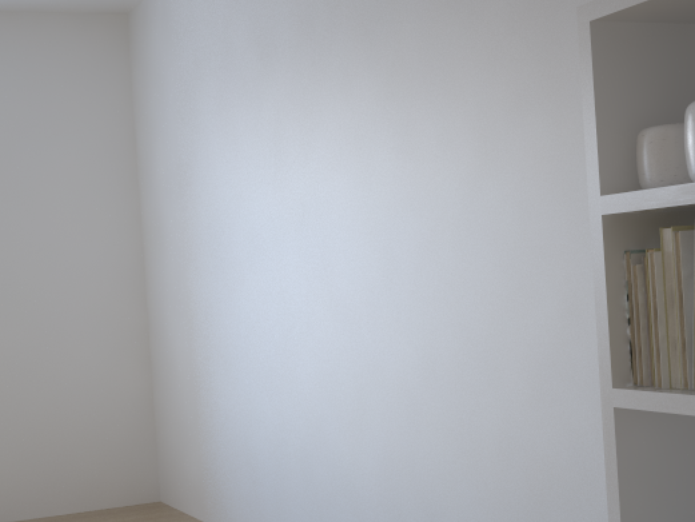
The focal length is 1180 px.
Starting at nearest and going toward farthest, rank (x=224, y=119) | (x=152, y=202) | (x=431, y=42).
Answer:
(x=431, y=42)
(x=224, y=119)
(x=152, y=202)

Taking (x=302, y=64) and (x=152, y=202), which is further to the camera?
(x=152, y=202)

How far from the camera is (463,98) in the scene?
366cm

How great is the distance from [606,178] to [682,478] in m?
0.68

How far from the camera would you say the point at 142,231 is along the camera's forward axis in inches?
264

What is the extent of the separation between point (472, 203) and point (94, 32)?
12.0ft

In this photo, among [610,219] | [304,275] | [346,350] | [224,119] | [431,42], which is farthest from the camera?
[224,119]

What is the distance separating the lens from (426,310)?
3.92 metres

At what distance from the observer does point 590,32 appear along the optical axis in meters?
2.57

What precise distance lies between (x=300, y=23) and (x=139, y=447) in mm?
2975

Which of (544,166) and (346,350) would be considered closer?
(544,166)

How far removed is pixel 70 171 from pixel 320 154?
244 centimetres

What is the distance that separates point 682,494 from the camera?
2634 mm

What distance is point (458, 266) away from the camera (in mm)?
3736

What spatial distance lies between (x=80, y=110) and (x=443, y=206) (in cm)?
337

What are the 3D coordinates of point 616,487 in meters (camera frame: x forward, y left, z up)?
(2.56, -0.57, -0.48)

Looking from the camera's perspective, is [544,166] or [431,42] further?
[431,42]

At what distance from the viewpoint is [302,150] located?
4.71 metres

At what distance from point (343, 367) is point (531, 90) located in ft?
5.01

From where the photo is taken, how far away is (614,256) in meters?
2.58

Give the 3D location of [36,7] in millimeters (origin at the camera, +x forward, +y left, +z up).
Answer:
(6360, 1688, 1378)

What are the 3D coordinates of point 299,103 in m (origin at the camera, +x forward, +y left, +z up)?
(4.71, 0.19, 0.62)

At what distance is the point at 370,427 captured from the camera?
4320 mm
